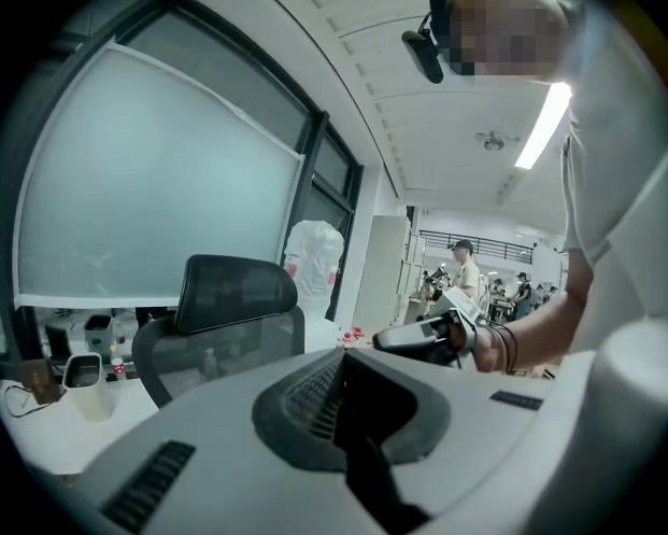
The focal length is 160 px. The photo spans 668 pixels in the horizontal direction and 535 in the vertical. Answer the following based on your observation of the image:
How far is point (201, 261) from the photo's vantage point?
30.4cm

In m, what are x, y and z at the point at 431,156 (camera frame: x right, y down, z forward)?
(1.358, -1.565, 1.812)

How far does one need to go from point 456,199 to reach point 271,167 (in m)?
3.008

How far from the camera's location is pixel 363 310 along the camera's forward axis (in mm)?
1858

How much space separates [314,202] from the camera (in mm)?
1518

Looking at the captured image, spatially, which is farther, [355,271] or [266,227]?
[355,271]

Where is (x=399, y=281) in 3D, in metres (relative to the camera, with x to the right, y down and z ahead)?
(0.817, 0.174, 1.935)

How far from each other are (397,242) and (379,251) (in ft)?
0.758

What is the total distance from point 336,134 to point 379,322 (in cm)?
217.0

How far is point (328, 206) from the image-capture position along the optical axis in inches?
67.59

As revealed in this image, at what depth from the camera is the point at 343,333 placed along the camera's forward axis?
160.7 centimetres

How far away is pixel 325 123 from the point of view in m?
1.273

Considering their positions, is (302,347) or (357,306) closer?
(302,347)

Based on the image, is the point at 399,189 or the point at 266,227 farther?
the point at 399,189

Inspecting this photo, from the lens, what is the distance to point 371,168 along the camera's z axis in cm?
200.5

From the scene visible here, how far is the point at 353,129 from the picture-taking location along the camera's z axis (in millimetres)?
1433

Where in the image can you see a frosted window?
(154, 189)

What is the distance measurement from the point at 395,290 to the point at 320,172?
1507 mm

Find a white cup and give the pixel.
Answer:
[83, 375]
